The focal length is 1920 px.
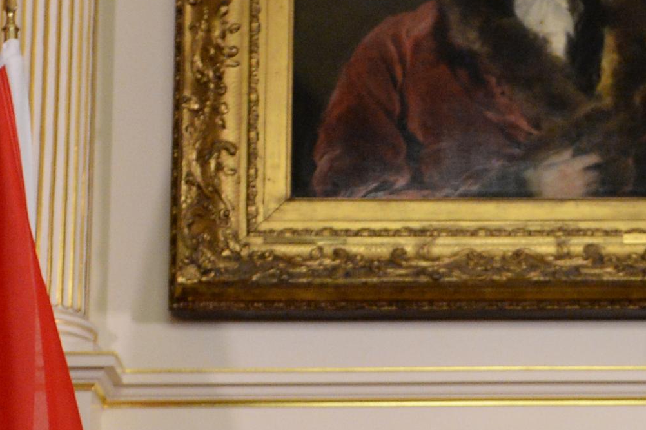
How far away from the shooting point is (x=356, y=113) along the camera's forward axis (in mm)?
4718

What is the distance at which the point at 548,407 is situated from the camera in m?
4.45

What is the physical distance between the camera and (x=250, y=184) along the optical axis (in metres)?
4.67

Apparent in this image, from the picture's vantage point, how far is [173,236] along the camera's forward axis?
4640 millimetres

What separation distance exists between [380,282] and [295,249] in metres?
0.22

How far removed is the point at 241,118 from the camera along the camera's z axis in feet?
15.5

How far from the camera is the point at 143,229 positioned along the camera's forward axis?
4742mm

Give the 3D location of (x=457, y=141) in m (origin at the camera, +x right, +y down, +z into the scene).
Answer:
(0.33, -0.18, 4.65)

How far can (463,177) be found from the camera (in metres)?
4.63

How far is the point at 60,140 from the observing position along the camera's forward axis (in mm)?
4651

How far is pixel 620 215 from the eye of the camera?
455 centimetres

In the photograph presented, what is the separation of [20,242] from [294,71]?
100cm

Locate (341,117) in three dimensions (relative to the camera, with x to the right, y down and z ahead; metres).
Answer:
(0.05, -0.24, 4.72)

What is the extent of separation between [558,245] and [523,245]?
3.3 inches

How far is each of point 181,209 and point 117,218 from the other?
0.62 feet

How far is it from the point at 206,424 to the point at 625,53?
135 cm

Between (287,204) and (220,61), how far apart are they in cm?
41

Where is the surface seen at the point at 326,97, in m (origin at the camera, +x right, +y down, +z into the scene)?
(0.01, -0.29, 4.74)
